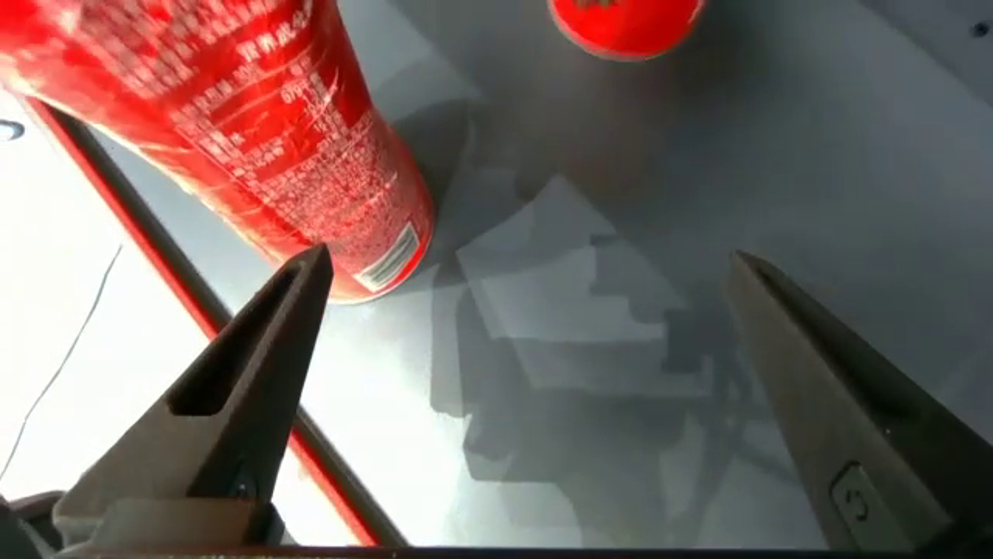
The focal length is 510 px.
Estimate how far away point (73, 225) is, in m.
0.22
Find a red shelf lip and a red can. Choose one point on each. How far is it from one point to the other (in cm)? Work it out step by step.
Red shelf lip: pixel (374, 533), depth ≈ 19.0 cm
Red can: pixel (626, 30), depth ≈ 22.6 cm
Gap across the image ≈ 23.2 cm
Depth gap = 22.6 - 19.0 = 3.6 cm
Straight-line distance = sqrt(gap across the image^2 + depth gap^2) = sqrt(23.2^2 + 3.6^2) = 23.5 cm
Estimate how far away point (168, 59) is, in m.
0.07
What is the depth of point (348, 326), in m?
0.21
